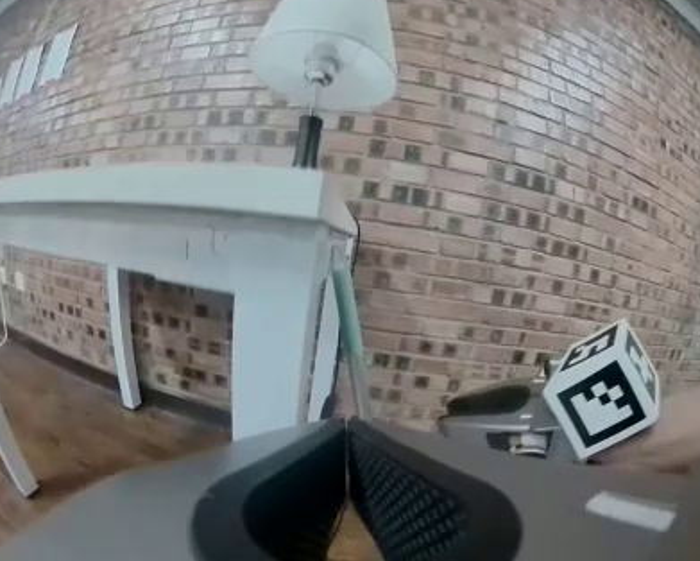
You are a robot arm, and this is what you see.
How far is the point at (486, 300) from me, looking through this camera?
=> 76.8 cm
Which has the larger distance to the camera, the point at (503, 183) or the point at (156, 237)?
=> the point at (503, 183)
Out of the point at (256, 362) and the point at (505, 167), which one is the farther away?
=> the point at (505, 167)
